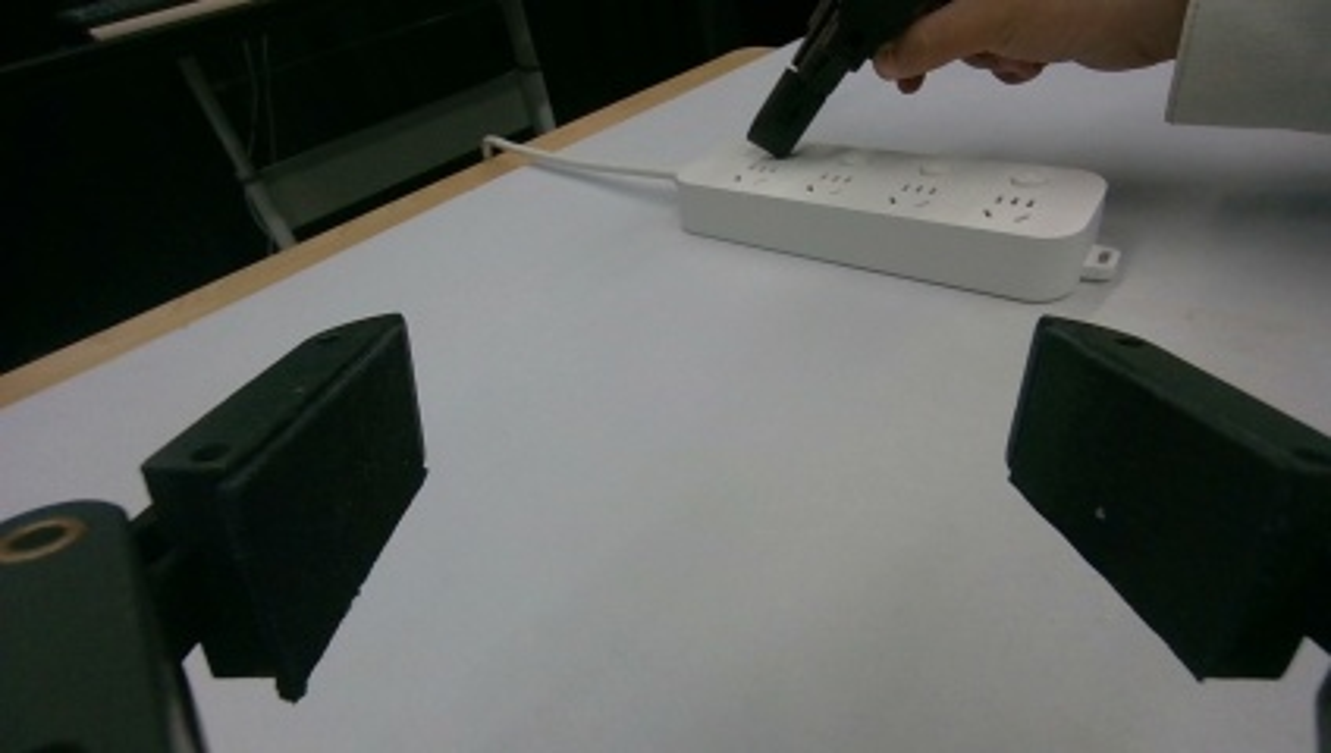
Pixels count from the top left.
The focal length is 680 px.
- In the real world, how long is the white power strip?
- about 19.5 centimeters
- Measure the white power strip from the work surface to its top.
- about 3.2 centimeters
